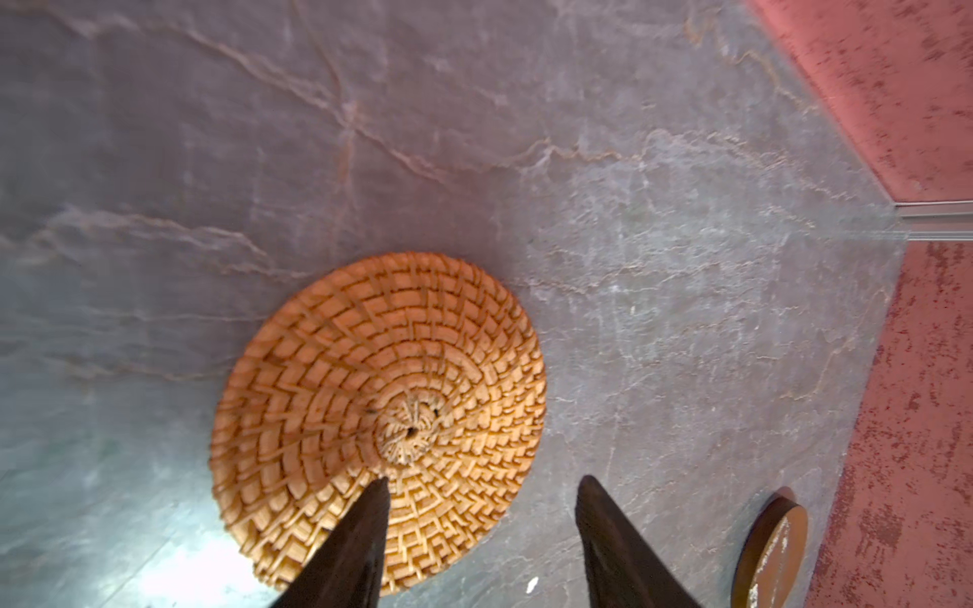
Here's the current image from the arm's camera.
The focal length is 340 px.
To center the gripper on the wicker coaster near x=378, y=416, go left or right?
left
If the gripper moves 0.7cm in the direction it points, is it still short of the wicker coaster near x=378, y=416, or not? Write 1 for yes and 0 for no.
1
